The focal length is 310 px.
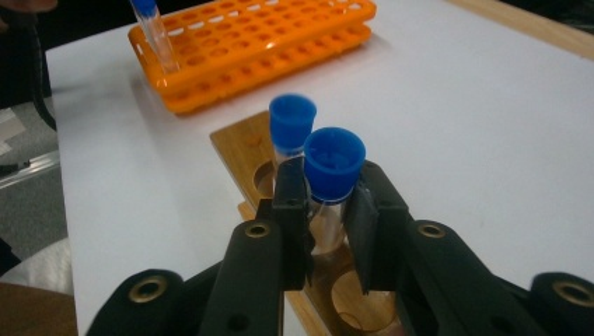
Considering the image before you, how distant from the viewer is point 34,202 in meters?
1.056

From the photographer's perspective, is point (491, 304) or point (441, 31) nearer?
point (491, 304)

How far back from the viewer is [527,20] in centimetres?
41.1

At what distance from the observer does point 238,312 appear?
0.048m

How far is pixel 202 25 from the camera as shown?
0.317 m

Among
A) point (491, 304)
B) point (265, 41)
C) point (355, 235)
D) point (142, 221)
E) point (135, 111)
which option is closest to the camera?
point (491, 304)

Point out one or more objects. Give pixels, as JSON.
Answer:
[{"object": "clear blue-capped test tube", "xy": [334, 168]}]

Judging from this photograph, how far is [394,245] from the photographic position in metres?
0.074

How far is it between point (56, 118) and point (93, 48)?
5.51 inches

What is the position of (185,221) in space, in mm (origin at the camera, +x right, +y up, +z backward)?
(-82, -40, -224)

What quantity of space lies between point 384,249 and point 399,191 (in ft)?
0.540

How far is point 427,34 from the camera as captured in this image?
36.8cm

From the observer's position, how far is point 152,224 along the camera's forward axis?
22.5cm

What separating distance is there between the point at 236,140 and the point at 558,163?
25.0 centimetres

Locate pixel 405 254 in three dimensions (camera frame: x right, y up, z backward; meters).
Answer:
(0.025, -0.020, -0.069)

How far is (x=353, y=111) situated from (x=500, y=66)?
172 millimetres

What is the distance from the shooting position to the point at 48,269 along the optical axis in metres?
0.293
